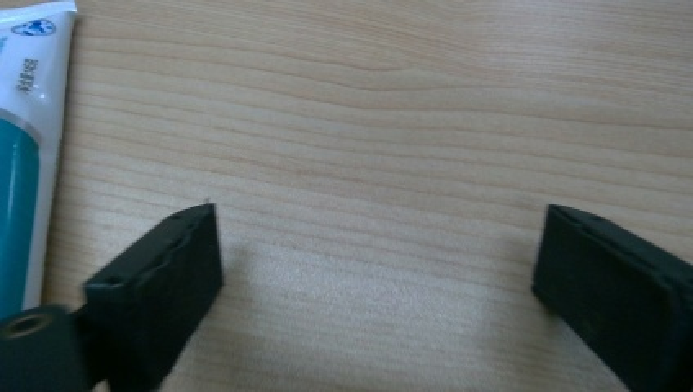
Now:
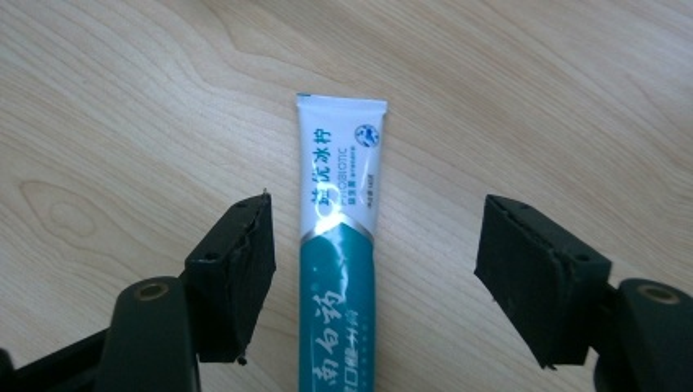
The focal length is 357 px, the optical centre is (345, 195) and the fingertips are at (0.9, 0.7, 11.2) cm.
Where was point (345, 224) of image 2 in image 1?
out of view
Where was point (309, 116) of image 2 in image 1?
out of view
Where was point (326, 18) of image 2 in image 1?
out of view
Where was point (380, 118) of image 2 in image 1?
[62, 15]
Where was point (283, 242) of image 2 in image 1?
out of view
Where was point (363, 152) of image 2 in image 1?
[21, 41]
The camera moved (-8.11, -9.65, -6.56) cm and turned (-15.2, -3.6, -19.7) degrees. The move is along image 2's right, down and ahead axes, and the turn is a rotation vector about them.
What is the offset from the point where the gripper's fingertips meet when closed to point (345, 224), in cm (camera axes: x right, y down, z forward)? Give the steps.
In image 1: out of view, so can't triangulate
Estimated depth ≈ 15.9 cm
Right of the camera = (x - centre x) × depth / focal length = (345 - 345) × 15.9 / 357 = 0.0 cm
Down from the camera = (y - centre y) × depth / focal length = (224 - 195) × 15.9 / 357 = 1.3 cm
Offset = (right, down, depth) - fingertips = (0.0, 1.3, 15.9) - (0.9, 0.7, 11.2) = (-0.9, 0.6, 4.7) cm
If I closed now, would that point be between the fingertips? no
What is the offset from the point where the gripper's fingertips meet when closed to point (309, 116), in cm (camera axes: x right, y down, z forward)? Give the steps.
In image 1: out of view, so can't triangulate
Estimated depth ≈ 17.6 cm
Right of the camera = (x - centre x) × depth / focal length = (309 - 345) × 17.6 / 357 = -1.8 cm
Down from the camera = (y - centre y) × depth / focal length = (116 - 195) × 17.6 / 357 = -3.9 cm
Offset = (right, down, depth) - fingertips = (-1.8, -3.9, 17.6) - (0.9, 0.7, 11.2) = (-2.7, -4.6, 6.4) cm
If I closed now, would that point be between the fingertips? no
